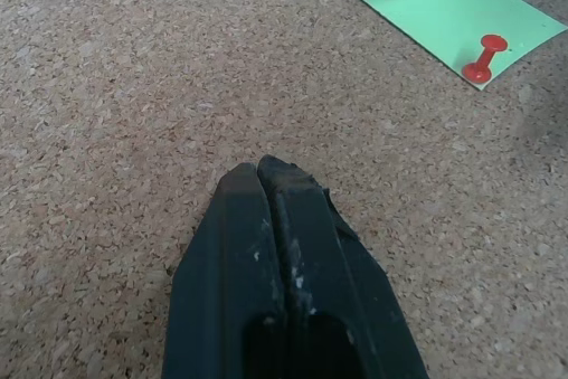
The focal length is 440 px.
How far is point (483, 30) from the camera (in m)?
0.142
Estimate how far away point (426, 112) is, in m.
0.121
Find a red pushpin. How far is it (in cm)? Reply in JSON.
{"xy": [475, 72], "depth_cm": 12.9}
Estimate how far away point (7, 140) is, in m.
0.109
